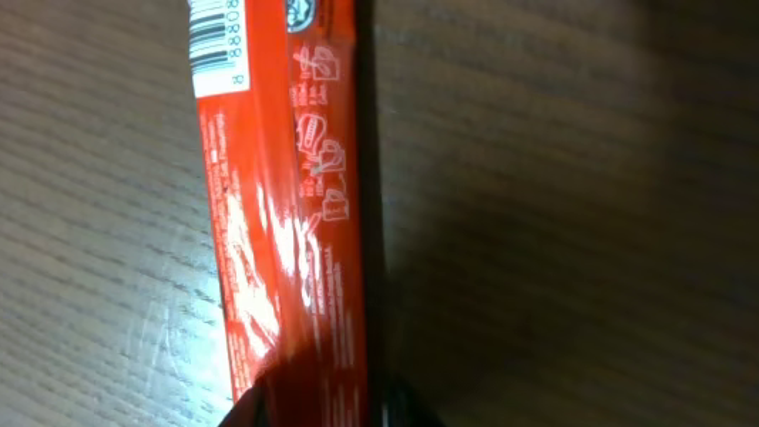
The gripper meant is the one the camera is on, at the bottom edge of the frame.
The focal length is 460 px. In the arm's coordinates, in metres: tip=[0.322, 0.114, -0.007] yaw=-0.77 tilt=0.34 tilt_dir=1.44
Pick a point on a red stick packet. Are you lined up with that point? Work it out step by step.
Red stick packet: pixel (269, 44)
Where the gripper would land: (316, 423)
Error right in the picture ≈ -0.008 m
Error up in the picture ≈ 0.073 m
Picture right, in the arm's axes = (cos(yaw), sin(yaw)) = (cos(-0.77), sin(-0.77)) = (0.718, -0.696)
Picture up, in the arm's axes = (-sin(yaw), cos(yaw)) = (0.696, 0.718)
Move = error right · picture right + error up · picture up = -0.008 · (0.718, -0.696) + 0.073 · (0.696, 0.718) = (0.045, 0.058) m
New position = tip + move = (0.322, 0.114) + (0.045, 0.058) = (0.367, 0.172) m
Length of the move = √(0.045² + 0.058²) = 0.073 m
Lined up (within 0.02 m)? 0.073 ≥ 0.02, so no
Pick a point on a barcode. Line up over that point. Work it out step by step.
Barcode: pixel (218, 43)
Where the gripper would land: (316, 423)
Error right in the picture ≈ -0.018 m
Error up in the picture ≈ 0.073 m
Picture right, in the arm's axes = (cos(yaw), sin(yaw)) = (cos(-0.77), sin(-0.77)) = (0.718, -0.696)
Picture up, in the arm's axes = (-sin(yaw), cos(yaw)) = (0.696, 0.718)
Move = error right · picture right + error up · picture up = -0.018 · (0.718, -0.696) + 0.073 · (0.696, 0.718) = (0.038, 0.065) m
New position = tip + move = (0.322, 0.114) + (0.038, 0.065) = (0.360, 0.179) m
Length of the move = √(0.038² + 0.065²) = 0.075 m
Lined up before moving (within 0.02 m)? 0.075 ≥ 0.02, so no
